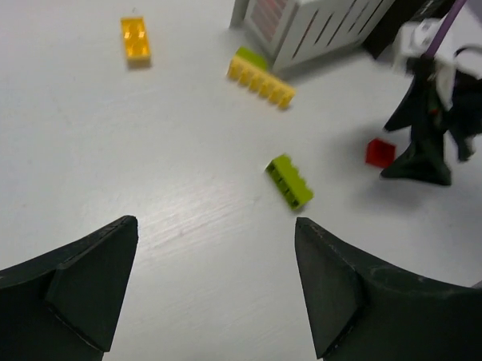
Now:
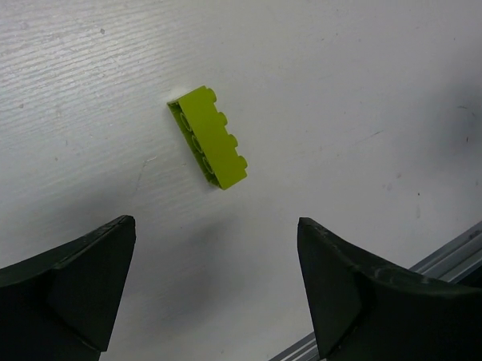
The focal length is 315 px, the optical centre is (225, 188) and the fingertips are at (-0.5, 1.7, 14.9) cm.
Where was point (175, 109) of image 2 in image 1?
[270, 169]
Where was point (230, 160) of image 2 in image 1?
[303, 191]
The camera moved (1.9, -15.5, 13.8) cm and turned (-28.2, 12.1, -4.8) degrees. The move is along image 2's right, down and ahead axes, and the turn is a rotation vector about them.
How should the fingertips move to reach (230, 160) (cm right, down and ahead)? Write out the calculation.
Same point in image 1: (303, 191)
Lens distortion: small
Corrected for the turn = (303, 191) rotated by (28.2, -12.1, 4.8) degrees = (245, 30)
Shift in y = 30 - 160 = -130 px
Pixels from centre = 30 - 188 = -158 px
Depth = (focal length * move down - pixels from centre * move ahead) / shift = (315 * (-15.5) - (-158) * 13.8) / (-130) = (-4882.5 - (-2180.4)) / (-130) = -2702.1 / (-130) = 20.8 cm
Right of the camera = (x - centre x) * depth / focal length = (230 - 225) * 20.8 / 315 = 0.3 cm
Down from the camera = (y - centre y) * depth / focal length = (160 - 188) * 20.8 / 315 = -1.8 cm
From the fingertips = (right, down, depth) - fingertips = (0.3, -1.8, 20.8) - (-0.5, 1.7, 14.9) = (0.8, -3.5, 5.9) cm
Would closing now pinch that exact spot? no
